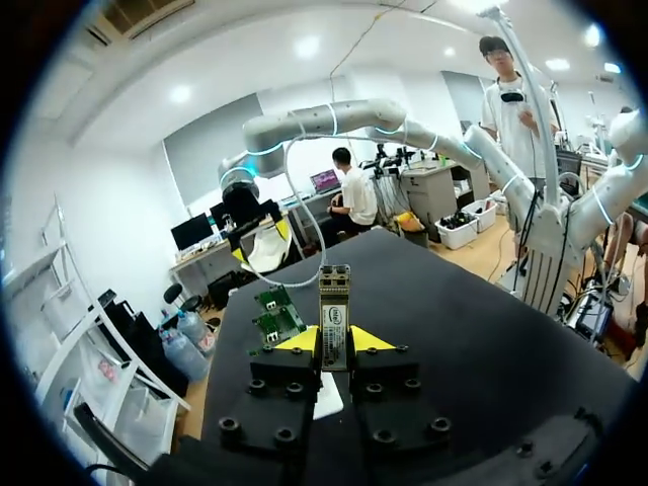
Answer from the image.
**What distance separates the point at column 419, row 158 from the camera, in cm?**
~281.2 cm.

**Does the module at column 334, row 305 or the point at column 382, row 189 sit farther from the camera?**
The point at column 382, row 189.

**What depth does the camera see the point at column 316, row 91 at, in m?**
~2.612 m.

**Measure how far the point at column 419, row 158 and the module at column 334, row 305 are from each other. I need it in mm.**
~3289 mm.

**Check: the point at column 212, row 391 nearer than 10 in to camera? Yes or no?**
No.

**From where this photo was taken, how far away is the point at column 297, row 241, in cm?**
~254.6 cm.

